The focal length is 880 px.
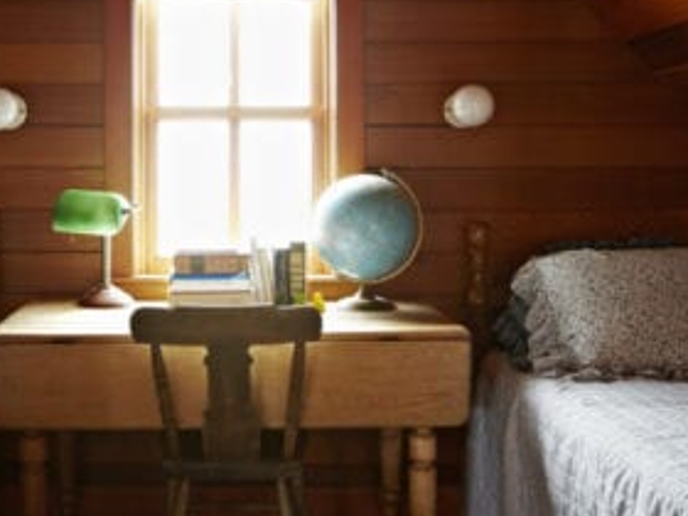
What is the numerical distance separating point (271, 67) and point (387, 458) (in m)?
1.26

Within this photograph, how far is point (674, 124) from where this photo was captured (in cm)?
281

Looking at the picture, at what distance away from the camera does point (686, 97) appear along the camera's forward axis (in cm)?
277

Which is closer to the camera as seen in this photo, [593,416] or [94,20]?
[593,416]

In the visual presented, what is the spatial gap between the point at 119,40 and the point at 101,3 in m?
0.13

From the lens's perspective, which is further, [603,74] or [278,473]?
[603,74]

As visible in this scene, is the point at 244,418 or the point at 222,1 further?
the point at 222,1

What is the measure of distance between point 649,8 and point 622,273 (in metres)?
0.74

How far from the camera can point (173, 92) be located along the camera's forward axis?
277cm

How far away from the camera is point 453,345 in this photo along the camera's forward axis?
90.1 inches

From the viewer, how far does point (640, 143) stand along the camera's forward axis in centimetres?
281

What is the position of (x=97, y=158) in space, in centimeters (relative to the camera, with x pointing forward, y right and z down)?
(262, -76, -31)

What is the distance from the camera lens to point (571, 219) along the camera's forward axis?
9.18ft

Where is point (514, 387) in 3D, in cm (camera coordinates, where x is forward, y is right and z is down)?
(238, 43, 33)

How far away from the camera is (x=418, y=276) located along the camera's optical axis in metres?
2.77

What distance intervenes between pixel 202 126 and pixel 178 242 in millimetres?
384

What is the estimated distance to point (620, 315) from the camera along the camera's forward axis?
2388 mm

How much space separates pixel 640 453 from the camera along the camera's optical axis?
175 centimetres

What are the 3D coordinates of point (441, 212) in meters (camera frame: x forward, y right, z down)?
(2.76, 0.29, -0.14)

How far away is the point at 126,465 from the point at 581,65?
1.86 m

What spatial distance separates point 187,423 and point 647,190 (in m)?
1.58
